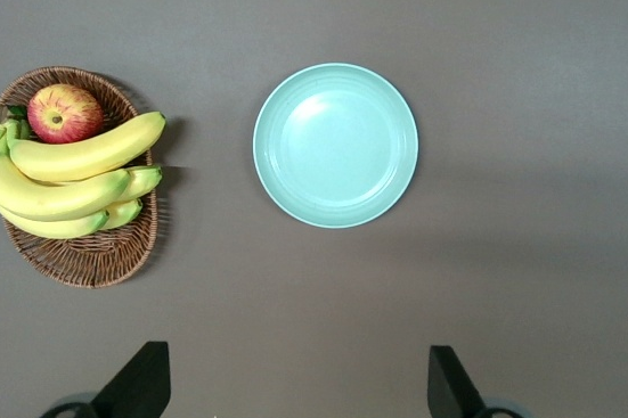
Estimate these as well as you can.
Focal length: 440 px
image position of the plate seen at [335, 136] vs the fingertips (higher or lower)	higher
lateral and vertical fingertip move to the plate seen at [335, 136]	2.0cm to the right, 11.1cm up
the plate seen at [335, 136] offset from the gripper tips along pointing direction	39.7cm
